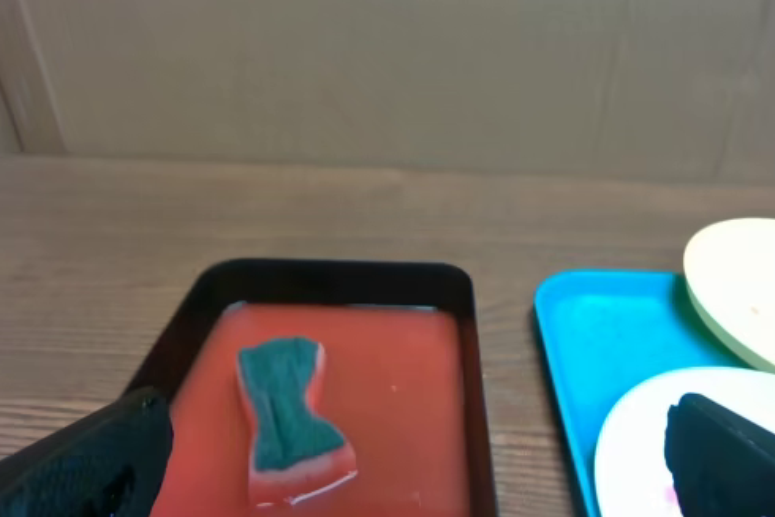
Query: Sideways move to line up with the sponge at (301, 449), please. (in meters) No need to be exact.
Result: left by 0.06
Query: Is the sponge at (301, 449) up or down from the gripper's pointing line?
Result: down
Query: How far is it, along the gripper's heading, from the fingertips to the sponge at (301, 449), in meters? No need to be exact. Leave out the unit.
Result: 0.10
